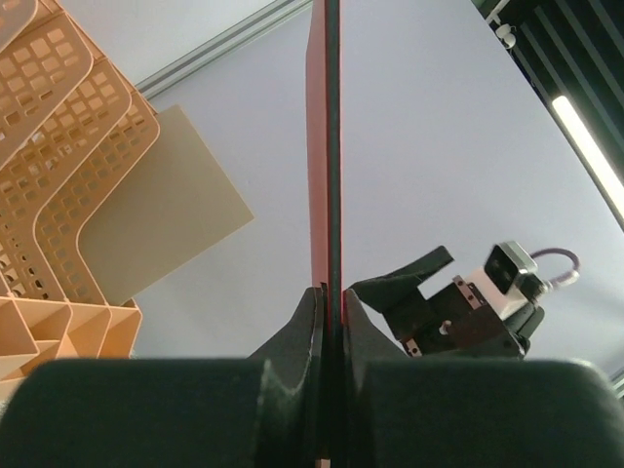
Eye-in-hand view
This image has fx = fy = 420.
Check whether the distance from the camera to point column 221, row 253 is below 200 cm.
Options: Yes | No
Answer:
Yes
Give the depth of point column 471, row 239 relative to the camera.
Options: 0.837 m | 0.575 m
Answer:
0.837 m
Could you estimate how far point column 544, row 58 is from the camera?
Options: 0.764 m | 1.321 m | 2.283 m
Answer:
2.283 m
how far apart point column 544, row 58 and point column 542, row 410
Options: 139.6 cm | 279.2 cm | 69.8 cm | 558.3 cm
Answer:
279.2 cm
